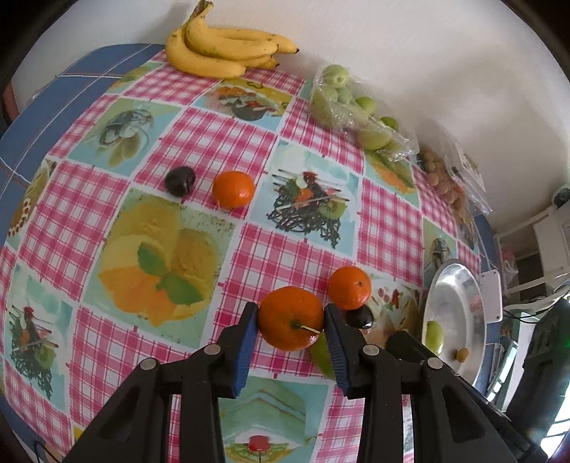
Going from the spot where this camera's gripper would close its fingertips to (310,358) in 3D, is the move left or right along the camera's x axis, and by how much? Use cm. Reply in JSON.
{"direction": "right", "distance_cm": 2.0}

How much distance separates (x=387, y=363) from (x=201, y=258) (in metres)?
0.158

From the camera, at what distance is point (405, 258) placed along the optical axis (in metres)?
0.263

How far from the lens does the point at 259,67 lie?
11.07 inches

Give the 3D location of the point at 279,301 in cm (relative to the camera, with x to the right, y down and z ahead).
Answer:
(-0.5, 2.6, 11.1)

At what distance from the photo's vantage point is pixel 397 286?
242 mm

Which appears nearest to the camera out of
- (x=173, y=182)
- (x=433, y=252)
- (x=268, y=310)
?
(x=268, y=310)

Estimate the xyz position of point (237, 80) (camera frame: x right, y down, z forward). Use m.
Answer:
(-0.081, -0.270, 0.263)

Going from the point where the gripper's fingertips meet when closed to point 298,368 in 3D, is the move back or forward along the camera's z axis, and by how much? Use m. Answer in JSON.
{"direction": "forward", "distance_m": 0.044}

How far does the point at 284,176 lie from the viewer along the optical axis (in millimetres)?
229

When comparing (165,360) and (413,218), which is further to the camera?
(413,218)

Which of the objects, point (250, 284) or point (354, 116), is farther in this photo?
point (354, 116)

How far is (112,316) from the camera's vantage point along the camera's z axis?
0.130 meters

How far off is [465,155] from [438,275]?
11.79 inches

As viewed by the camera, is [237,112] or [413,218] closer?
[237,112]

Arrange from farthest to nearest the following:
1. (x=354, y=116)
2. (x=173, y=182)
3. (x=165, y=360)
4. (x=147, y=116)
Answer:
(x=354, y=116) → (x=147, y=116) → (x=173, y=182) → (x=165, y=360)

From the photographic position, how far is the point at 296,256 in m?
0.206

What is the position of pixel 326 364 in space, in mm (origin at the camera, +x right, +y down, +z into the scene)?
(32, 95, 164)

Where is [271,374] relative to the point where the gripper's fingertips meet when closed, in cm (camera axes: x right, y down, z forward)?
(-1.4, 7.1, 3.5)

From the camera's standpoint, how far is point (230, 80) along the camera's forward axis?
10.13 inches

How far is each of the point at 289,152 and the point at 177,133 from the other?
13.5 centimetres

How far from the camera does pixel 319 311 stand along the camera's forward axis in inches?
4.43

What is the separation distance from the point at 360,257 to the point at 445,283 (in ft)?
0.593

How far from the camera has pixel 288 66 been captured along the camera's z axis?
301 mm

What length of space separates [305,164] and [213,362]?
0.231 m

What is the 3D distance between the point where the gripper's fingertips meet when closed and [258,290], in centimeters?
6.0

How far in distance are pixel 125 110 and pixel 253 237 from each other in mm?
248
